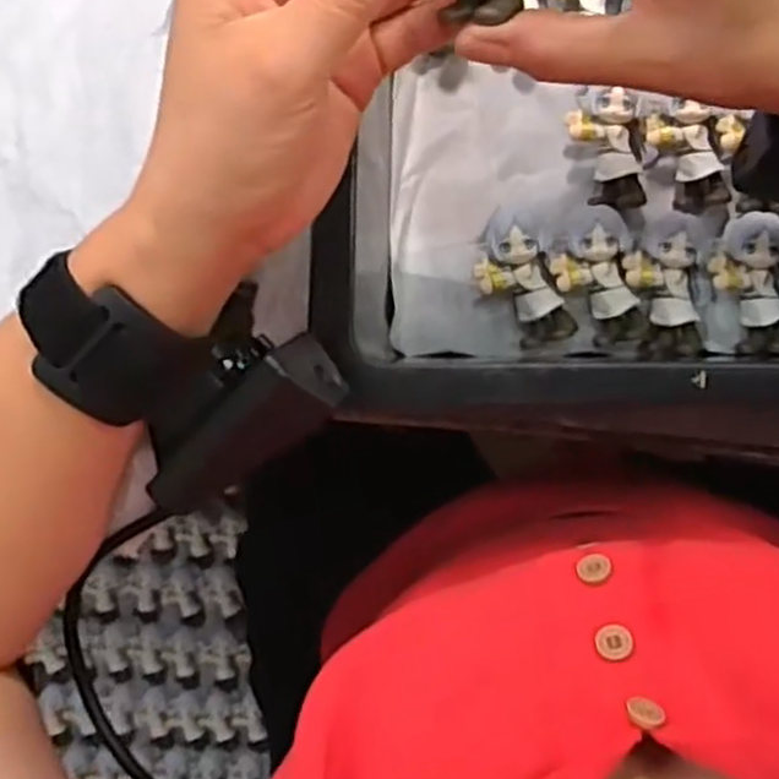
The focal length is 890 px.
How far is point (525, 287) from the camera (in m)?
0.381
